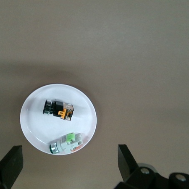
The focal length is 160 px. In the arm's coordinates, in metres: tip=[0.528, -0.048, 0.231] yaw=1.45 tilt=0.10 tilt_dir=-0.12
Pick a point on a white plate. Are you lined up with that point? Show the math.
White plate: at (42, 128)
Spot straight below the gripper: (75, 93)
Error right in the picture: about -0.086 m
Error up in the picture: about -0.091 m
Picture right, in the arm's axes = (cos(yaw), sin(yaw)) = (cos(1.45), sin(1.45)) = (0.121, 0.993)
Picture up, in the arm's axes = (-sin(yaw), cos(yaw)) = (-0.993, 0.121)
Move = error right * picture right + error up * picture up = -0.086 * (0.121, 0.993) + (-0.091) * (-0.993, 0.121) = (0.080, -0.096) m
Target = tip + move = (0.528, -0.048) + (0.080, -0.096) = (0.608, -0.144) m
Distance to move = sqrt(0.080^2 + (-0.096)^2) = 0.125 m
Lined up (within 0.02 m)? 0.125 >= 0.02, so no
